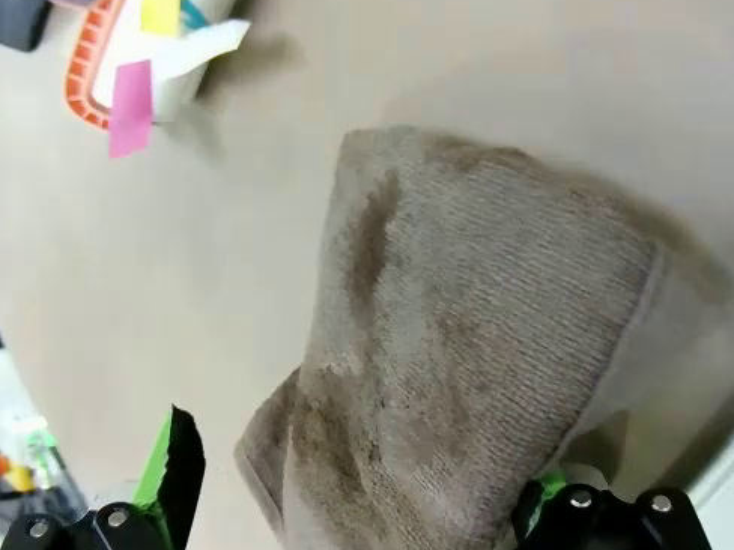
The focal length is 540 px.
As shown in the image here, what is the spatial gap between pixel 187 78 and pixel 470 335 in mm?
211

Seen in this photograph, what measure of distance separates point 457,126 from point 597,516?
152mm

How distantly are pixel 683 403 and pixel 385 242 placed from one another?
0.378 ft

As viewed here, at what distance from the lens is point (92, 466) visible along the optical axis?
375 millimetres

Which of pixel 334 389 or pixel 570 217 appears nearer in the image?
pixel 570 217

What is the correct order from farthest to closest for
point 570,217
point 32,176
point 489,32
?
1. point 32,176
2. point 489,32
3. point 570,217

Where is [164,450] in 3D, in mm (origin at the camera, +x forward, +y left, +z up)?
(115, 45, -40)

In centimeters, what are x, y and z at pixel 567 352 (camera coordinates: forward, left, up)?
(11.3, -4.4, -1.7)

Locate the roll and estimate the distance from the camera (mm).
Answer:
(152, 8), 220 mm

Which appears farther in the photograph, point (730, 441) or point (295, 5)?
point (295, 5)

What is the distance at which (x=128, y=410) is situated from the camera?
1.109ft

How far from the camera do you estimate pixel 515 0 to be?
0.609 feet

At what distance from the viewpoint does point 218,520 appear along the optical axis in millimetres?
291

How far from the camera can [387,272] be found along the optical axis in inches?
5.93

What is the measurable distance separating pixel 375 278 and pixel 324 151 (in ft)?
0.338

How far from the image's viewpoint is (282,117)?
0.824 ft

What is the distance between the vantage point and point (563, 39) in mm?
177

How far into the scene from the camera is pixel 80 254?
0.365 metres
